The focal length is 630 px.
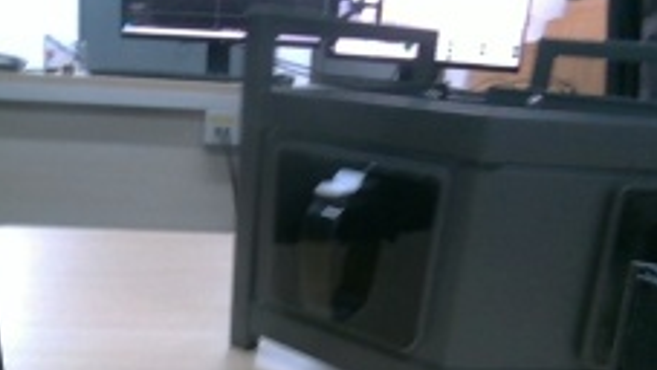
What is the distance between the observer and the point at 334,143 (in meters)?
0.293

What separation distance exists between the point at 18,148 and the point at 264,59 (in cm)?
142.6

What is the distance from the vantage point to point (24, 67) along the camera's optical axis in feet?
5.151

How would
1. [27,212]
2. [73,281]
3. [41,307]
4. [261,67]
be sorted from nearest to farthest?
1. [261,67]
2. [41,307]
3. [73,281]
4. [27,212]

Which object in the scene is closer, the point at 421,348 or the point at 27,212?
the point at 421,348

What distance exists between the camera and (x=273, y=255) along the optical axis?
0.319 meters

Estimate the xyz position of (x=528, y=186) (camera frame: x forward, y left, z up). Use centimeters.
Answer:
(27.0, -7.9, -0.1)

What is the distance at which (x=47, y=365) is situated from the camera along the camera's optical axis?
0.301 m

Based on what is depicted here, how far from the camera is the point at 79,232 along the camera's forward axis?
1.834ft

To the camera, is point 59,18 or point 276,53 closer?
point 276,53

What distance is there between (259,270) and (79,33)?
2760mm

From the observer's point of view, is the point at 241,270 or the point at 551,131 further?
the point at 241,270

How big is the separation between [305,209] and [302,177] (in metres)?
0.015

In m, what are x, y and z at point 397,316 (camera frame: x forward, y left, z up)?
(0.287, -0.030, -0.060)

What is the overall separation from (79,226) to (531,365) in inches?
58.80

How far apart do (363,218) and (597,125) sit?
0.327 feet

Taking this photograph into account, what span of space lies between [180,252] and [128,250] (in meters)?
0.045

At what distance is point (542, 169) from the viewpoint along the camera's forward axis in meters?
0.270

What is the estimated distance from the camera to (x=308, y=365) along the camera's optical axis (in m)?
0.345

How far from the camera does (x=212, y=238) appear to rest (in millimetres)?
592

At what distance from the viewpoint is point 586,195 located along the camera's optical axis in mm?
277

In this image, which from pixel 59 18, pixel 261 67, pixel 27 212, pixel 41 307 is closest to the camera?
pixel 261 67

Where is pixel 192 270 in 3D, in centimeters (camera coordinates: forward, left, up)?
(49.1, 11.0, -6.8)
